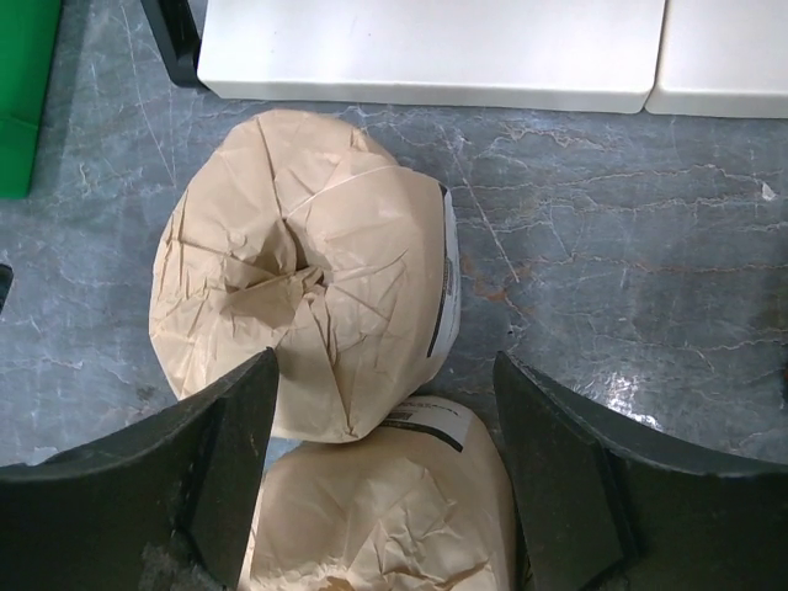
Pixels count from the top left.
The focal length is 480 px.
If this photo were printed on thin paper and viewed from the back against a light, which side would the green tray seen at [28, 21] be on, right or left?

Right

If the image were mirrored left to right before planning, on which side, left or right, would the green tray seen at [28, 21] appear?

Right

